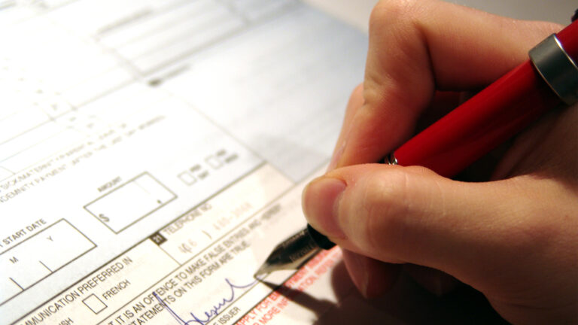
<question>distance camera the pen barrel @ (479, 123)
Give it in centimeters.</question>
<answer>17.8 cm</answer>
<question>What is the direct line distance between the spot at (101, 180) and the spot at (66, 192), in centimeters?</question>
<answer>1.1 cm</answer>
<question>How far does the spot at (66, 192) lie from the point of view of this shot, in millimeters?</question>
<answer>207 mm</answer>
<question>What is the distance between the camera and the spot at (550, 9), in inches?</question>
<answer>10.1 in</answer>
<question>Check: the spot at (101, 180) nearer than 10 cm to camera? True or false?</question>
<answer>false</answer>
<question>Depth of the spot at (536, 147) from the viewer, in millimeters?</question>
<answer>182 mm</answer>
